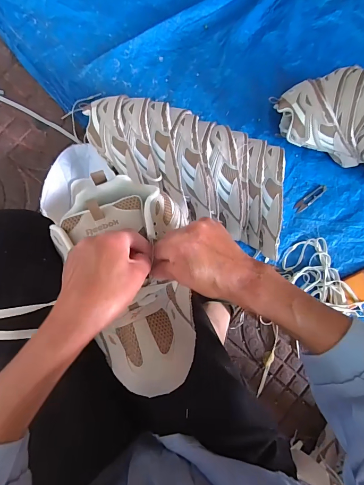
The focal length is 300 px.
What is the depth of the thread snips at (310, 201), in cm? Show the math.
Edge pixels: (295, 211), (325, 186)
Physical size ~ 9.9 cm
Size in pixels = sqrt((325 - 295)**2 + (211 - 186)**2) = 39 px
Depth = focal length * physical size / size in pixels = 300 * 9.9 / 39 = 76.2 cm
